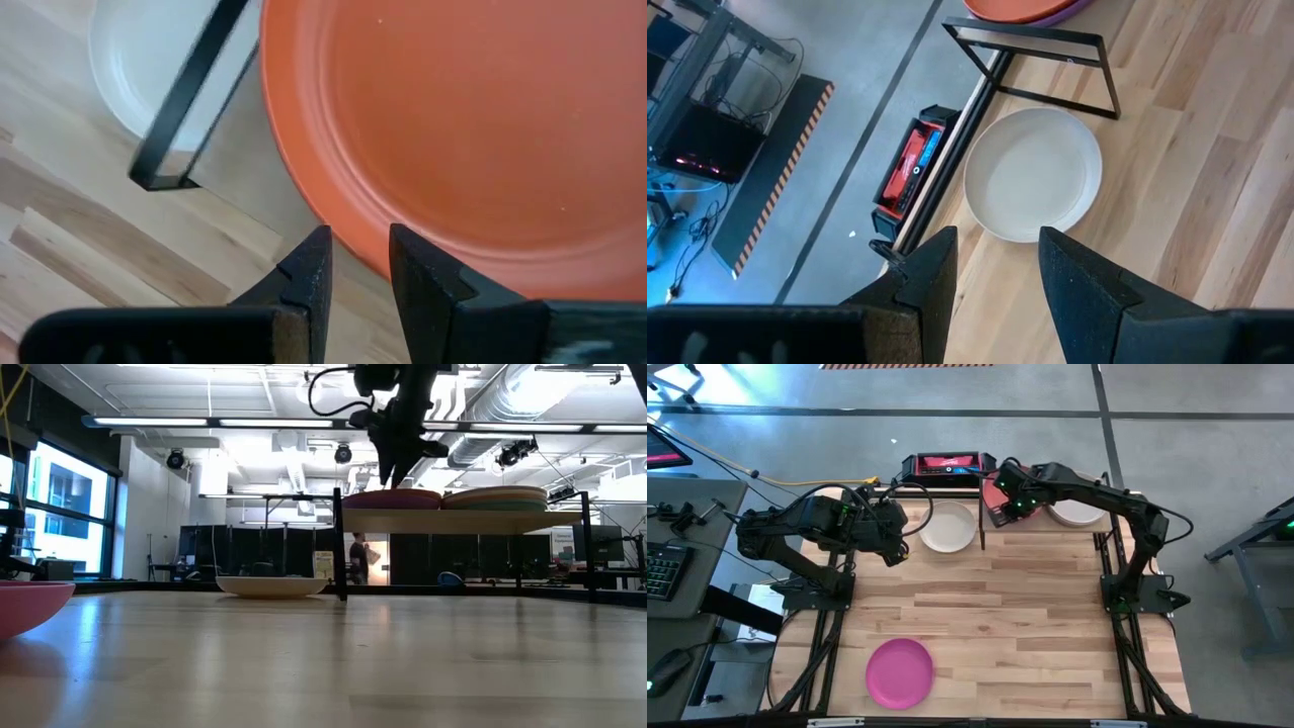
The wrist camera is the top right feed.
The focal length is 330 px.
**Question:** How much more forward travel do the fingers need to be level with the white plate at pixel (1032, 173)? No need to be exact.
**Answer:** Roughly 14 inches

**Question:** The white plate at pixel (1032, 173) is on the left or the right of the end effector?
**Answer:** Right

